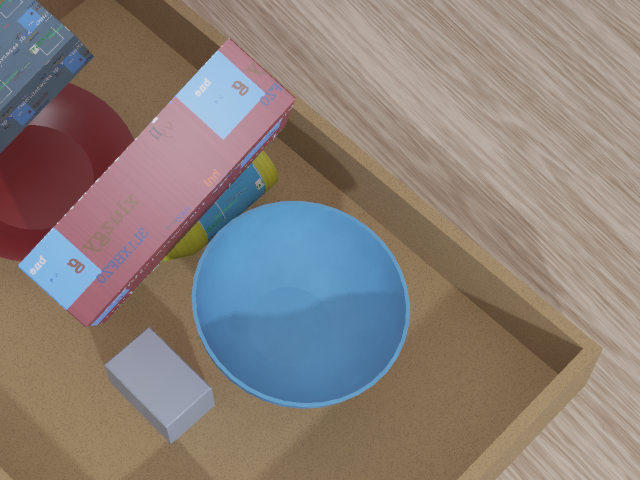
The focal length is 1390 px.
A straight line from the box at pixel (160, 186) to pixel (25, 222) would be 24.1 centimetres long.
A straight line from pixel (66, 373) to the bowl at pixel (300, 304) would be 20.3 centimetres long.
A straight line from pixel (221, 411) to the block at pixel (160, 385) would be 6.2 centimetres long.
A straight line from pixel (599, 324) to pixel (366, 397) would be 20.9 centimetres long.
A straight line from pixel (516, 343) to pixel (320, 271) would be 17.6 centimetres long.
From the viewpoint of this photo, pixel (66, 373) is 115.0 centimetres away.
